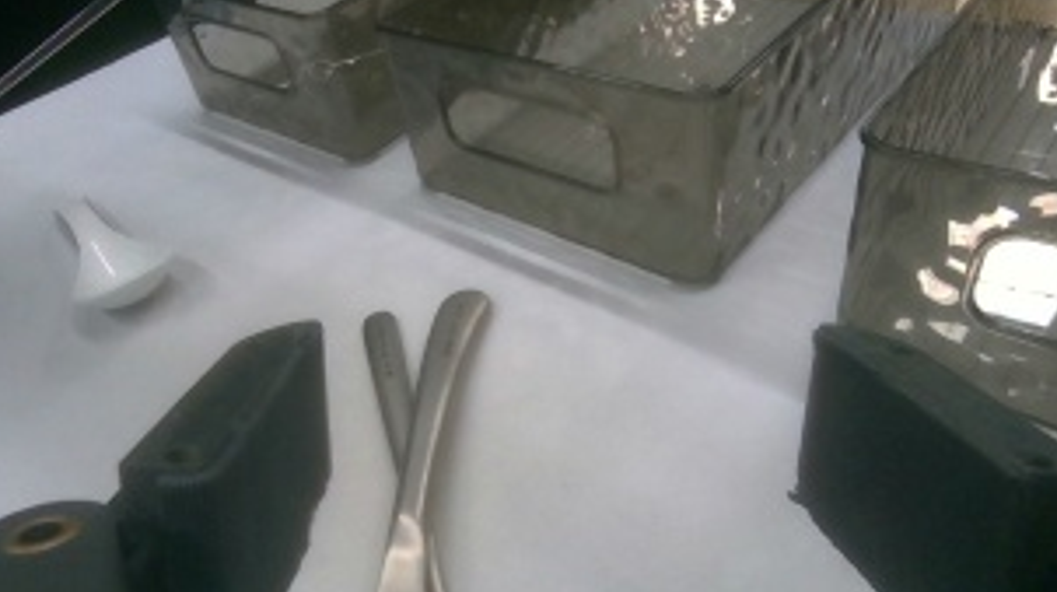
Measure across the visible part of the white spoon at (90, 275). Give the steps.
Real size ≈ 3.7 cm
Edge pixels: (75, 301), (118, 232)
Apparent size = sqrt((118 - 75)^2 + (301 - 232)^2) = 81 px
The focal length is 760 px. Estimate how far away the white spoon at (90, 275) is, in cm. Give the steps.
Distance from the camera = focal length * real size / apparent size = 760 * 3.7 / 81 = 34.7 cm
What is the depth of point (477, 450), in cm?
23.7
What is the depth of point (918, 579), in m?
0.079
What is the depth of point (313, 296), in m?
0.307
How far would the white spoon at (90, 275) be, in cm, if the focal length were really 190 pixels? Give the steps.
Distance from the camera = focal length * real size / apparent size = 190 * 3.7 / 81 = 8.7 cm
